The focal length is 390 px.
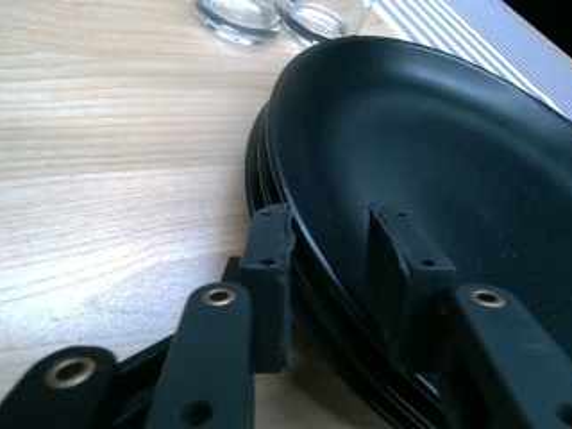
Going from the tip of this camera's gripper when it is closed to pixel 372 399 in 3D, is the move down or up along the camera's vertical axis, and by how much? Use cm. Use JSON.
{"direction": "down", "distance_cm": 3.4}

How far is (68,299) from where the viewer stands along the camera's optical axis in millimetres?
120

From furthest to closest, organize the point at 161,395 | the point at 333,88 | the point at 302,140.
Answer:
the point at 333,88
the point at 302,140
the point at 161,395

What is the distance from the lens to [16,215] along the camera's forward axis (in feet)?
0.428

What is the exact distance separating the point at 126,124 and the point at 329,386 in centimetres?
13.7

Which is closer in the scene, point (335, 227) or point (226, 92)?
point (335, 227)

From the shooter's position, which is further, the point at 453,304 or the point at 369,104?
the point at 369,104

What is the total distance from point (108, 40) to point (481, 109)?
21.0 cm

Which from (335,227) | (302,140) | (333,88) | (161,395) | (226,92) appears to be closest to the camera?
(161,395)

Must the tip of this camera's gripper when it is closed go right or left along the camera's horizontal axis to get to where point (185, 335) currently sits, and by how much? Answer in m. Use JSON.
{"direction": "left", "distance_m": 0.027}

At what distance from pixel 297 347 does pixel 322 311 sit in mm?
44

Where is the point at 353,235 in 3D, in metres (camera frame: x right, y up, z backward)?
(0.023, -0.007, -0.131)

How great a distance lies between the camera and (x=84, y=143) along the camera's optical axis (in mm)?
158

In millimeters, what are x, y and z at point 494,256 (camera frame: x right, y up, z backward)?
(89, -18, -163)

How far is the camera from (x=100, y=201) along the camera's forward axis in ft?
0.475

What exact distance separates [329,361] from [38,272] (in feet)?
0.310

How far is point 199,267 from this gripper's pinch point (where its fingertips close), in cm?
5.3

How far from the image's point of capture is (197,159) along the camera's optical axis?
0.570ft

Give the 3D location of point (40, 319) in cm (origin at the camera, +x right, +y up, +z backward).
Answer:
(-7.2, -3.1, -11.4)

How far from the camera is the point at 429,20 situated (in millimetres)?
403

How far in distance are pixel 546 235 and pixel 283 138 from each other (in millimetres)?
138

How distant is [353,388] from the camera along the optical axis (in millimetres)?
89

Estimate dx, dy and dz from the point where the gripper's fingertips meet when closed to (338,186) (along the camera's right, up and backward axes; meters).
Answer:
(0.009, 0.018, -0.034)

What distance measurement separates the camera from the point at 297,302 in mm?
96

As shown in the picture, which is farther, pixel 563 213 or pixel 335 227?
pixel 563 213

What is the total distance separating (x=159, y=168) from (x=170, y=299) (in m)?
0.059

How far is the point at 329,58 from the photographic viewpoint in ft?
0.598
